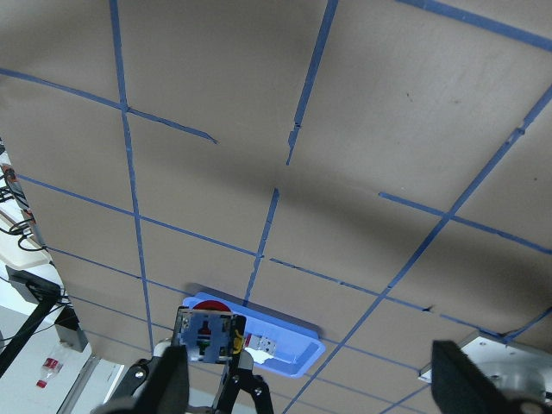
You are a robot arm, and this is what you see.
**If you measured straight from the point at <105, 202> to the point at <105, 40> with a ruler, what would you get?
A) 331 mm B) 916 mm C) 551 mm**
A)

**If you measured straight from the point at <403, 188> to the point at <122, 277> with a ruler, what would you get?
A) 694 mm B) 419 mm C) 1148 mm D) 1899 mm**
A)

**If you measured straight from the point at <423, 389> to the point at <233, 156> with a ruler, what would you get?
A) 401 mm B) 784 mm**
B)

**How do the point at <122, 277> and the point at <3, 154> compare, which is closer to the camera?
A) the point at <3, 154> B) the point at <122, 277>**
A)

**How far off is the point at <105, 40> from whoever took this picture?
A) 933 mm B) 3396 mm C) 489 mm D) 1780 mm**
C)

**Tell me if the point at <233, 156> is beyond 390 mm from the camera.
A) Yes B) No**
A)

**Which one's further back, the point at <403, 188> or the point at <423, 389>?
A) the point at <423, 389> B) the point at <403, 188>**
A)

